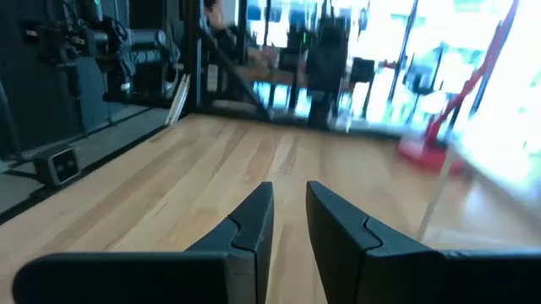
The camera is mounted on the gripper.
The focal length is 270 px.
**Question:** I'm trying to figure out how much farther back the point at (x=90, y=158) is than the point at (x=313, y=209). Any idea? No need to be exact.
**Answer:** 38 cm

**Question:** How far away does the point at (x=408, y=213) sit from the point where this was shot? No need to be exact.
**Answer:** 42 cm

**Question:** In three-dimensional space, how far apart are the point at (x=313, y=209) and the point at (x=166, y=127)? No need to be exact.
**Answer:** 63 cm

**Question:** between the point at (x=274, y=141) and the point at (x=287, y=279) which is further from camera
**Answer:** the point at (x=274, y=141)

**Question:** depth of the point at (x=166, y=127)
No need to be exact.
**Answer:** 66 cm

